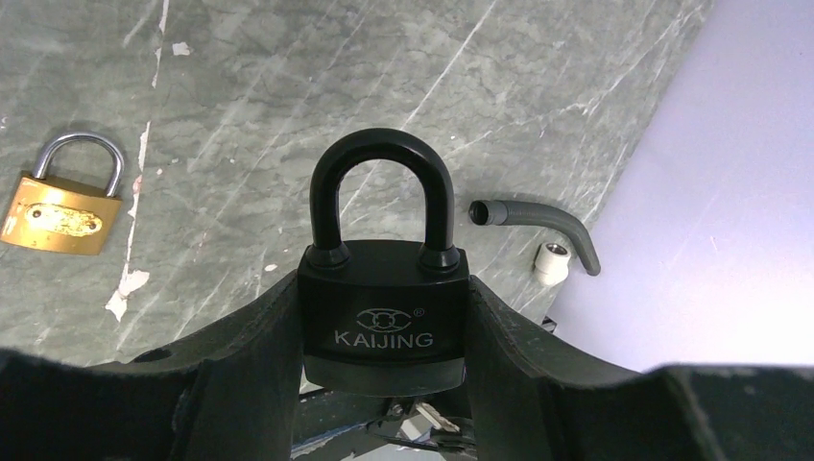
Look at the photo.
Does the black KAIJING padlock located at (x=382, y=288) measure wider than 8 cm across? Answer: no
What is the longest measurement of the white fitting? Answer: 5.7 cm
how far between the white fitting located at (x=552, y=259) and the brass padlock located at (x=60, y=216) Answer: 48.3 cm
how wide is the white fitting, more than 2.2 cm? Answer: yes
